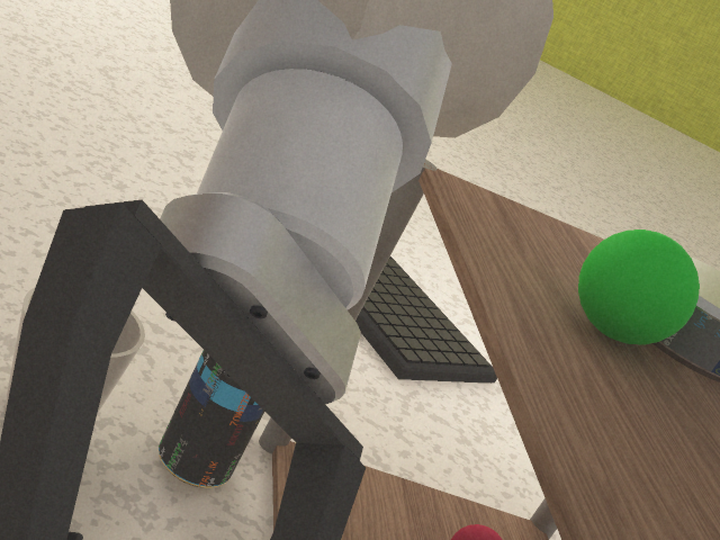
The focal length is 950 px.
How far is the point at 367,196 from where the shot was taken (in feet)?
0.966

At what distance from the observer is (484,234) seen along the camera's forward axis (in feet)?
1.749

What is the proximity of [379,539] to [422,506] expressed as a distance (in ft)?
0.213

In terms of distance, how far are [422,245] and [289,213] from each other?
0.933 metres

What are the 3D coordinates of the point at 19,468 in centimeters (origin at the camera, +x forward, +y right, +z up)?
(20.4, -7.4, -4.3)

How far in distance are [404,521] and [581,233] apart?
23.6 cm

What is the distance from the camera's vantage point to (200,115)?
1247 millimetres

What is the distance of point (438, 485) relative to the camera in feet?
2.462

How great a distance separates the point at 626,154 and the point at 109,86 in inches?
63.68

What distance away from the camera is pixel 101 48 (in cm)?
129.8

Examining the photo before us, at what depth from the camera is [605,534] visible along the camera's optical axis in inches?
12.42

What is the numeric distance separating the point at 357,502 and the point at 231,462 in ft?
0.344

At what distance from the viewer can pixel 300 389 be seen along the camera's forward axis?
293 millimetres

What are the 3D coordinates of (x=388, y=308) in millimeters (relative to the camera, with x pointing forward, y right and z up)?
(950, 29, -39)

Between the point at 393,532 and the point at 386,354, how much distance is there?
0.247 metres

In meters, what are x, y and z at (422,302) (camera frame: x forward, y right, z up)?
(1.004, 0.066, -0.034)

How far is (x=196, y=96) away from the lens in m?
1.307

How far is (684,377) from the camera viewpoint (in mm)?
480
